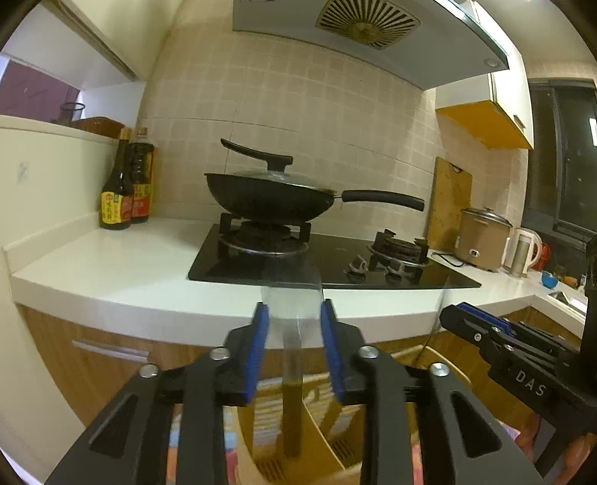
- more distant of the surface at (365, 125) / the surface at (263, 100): the surface at (365, 125)
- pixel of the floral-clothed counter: not in view
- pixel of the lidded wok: (272, 195)
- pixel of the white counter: (114, 264)
